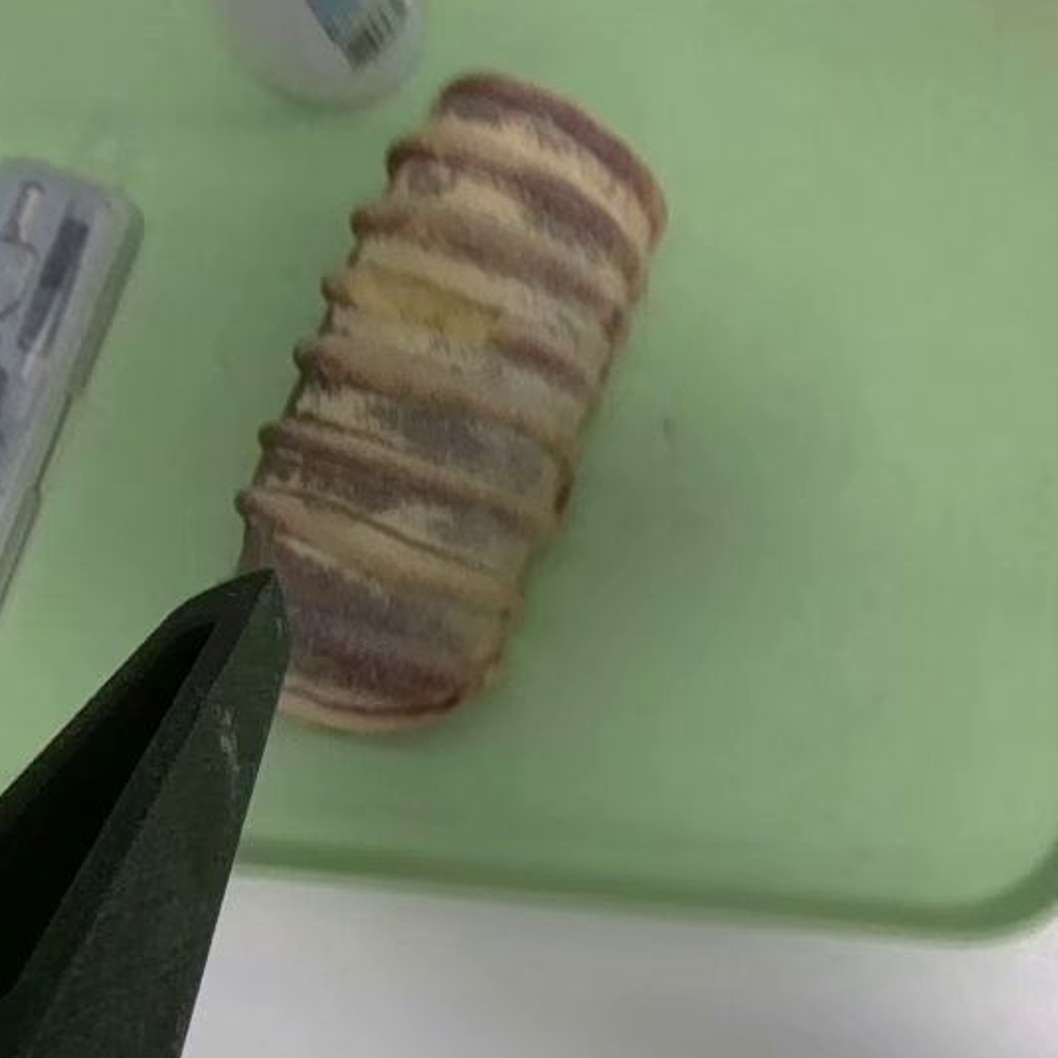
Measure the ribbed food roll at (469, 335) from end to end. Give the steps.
Physical size ≈ 14.4 cm
Edges: (311, 720), (566, 101)
Apparent size = √((566 - 311)² + (720 - 101)²) = 669 px
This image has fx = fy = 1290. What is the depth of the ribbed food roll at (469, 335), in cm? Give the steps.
Distance from the camera = focal length · physical size / apparent size = 1290 · 14.4 / 669 = 27.8 cm
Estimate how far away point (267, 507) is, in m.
0.277
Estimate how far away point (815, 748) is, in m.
0.302
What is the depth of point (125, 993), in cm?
7.9
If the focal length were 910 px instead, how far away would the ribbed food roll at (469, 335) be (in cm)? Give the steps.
Distance from the camera = focal length · physical size / apparent size = 910 · 14.4 / 669 = 19.6 cm
